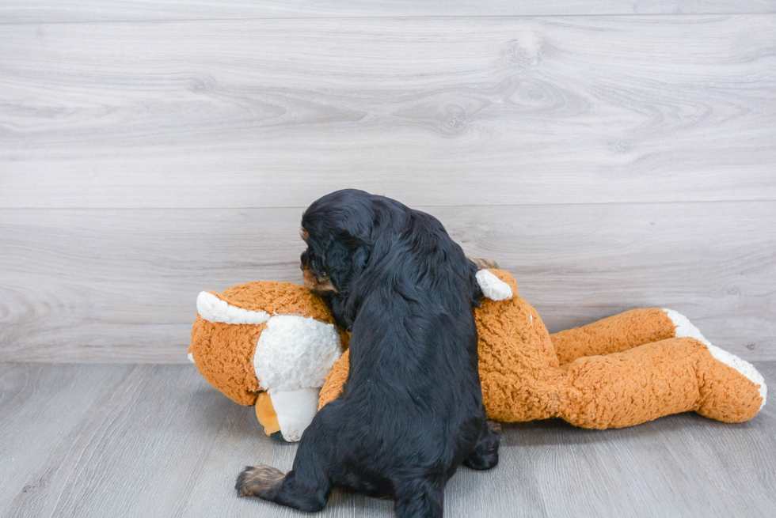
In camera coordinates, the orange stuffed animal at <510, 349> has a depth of 79.1 centimeters.
